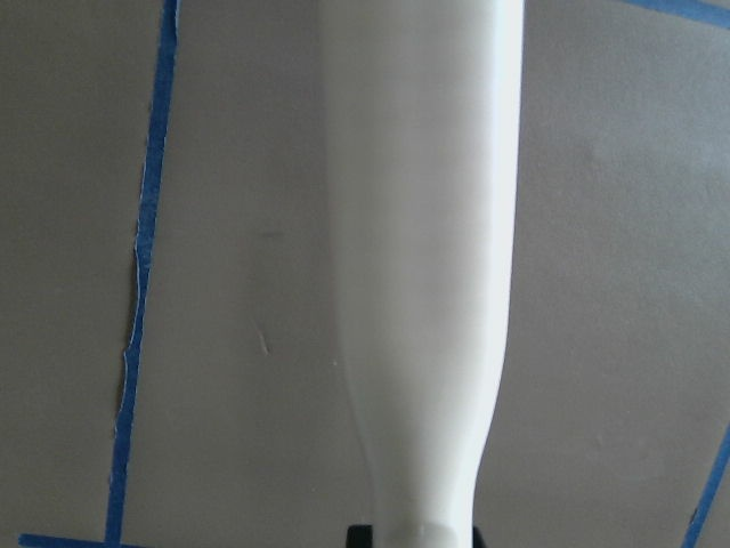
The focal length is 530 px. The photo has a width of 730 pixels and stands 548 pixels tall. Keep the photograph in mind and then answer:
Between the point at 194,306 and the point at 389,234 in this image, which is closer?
the point at 389,234

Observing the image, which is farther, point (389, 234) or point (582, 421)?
point (582, 421)

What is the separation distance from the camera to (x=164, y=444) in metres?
0.337

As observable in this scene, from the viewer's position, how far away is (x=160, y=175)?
29.9 cm

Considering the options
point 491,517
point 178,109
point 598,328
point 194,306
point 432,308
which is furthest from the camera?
point 491,517

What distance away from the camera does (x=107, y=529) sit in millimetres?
348

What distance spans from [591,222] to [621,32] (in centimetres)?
10.8

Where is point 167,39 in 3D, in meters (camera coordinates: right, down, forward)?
(-0.107, -0.125, 0.283)

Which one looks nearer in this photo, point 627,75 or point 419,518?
point 419,518

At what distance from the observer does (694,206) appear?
0.326m

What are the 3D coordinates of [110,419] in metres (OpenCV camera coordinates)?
(-0.161, 0.092, 0.331)

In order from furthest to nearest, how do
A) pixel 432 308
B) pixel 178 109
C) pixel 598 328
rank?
pixel 598 328, pixel 178 109, pixel 432 308

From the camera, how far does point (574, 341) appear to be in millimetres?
342

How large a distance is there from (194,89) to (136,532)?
286mm

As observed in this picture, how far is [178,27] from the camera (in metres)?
0.282

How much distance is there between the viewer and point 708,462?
0.372 meters

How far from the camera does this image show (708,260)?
1.101 ft

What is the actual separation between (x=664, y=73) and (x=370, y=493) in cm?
32.0

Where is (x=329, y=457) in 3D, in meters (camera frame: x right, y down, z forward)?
(-0.025, 0.122, 0.348)

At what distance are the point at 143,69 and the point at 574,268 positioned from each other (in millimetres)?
277

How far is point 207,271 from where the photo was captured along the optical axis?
12.35 inches

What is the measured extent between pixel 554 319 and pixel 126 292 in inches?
10.42

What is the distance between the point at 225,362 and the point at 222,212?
0.093 metres
